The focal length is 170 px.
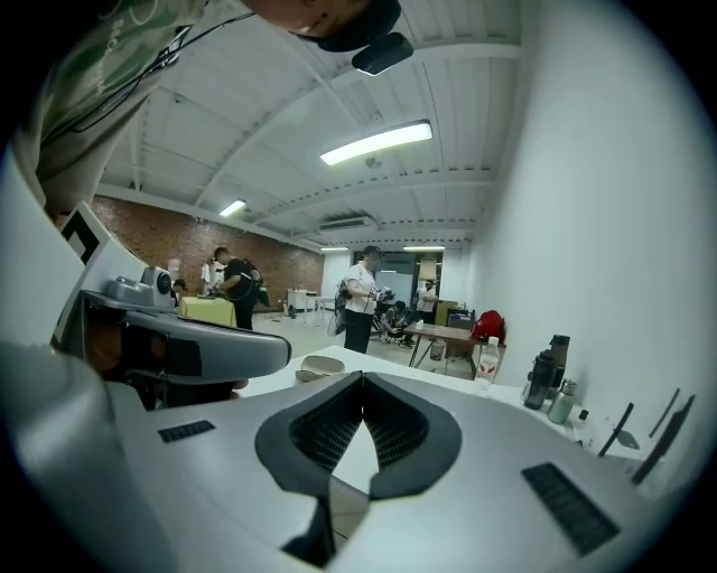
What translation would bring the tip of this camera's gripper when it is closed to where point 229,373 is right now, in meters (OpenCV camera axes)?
(-0.071, -0.005, -0.030)

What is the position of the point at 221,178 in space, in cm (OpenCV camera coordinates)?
(-273.1, -215.6, 229.6)

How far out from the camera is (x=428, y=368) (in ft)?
7.891

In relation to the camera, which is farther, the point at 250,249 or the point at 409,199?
the point at 250,249

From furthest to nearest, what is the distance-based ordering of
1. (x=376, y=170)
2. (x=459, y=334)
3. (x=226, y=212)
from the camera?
1. (x=226, y=212)
2. (x=376, y=170)
3. (x=459, y=334)

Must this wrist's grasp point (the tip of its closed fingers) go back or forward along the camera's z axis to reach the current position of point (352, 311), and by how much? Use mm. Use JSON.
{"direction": "forward", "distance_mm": 1790}

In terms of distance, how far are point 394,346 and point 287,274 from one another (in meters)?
4.177

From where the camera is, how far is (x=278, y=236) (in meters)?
4.942

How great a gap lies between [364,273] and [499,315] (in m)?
1.505

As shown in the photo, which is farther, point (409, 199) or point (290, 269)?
point (290, 269)

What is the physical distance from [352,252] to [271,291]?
9.411ft

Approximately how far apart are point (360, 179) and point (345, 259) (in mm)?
2979

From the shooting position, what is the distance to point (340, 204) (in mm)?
3547

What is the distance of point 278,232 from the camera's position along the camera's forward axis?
16.213ft

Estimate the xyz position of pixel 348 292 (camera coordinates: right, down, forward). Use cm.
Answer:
(-16.6, 2.0, 186.1)

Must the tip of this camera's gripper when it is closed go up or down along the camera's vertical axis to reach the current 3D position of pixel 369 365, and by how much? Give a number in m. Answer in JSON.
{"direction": "down", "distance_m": 0.305}

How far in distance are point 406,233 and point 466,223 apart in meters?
1.706

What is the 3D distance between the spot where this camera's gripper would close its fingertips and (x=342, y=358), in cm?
77.3

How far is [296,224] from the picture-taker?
4618 millimetres

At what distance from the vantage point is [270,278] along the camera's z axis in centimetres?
491.6

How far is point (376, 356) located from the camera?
2779mm

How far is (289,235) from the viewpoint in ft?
16.992

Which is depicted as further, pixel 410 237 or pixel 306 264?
pixel 306 264

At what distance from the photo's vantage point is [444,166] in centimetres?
194.8

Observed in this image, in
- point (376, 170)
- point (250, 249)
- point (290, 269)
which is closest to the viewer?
point (376, 170)

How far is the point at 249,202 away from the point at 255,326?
118.46 inches

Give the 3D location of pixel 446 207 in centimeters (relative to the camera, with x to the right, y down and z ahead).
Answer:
(171.7, -174.0, 310.8)
